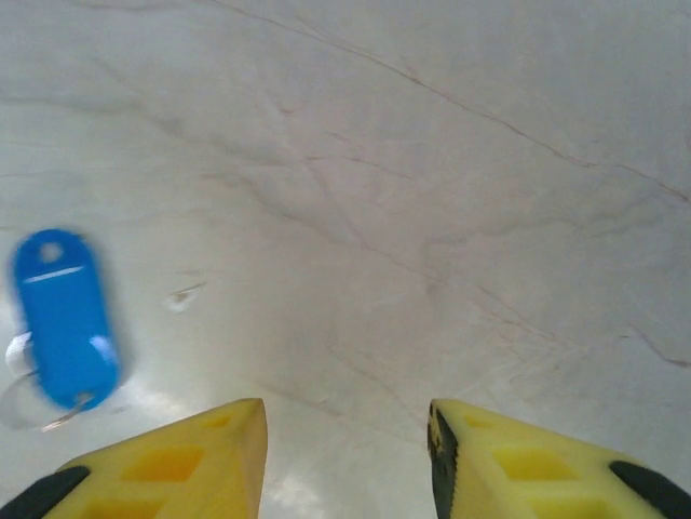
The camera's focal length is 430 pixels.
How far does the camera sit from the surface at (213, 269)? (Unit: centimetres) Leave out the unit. 12.0
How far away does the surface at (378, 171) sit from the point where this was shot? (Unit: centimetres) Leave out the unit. 12.4
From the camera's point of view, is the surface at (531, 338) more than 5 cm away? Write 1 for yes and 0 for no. 1
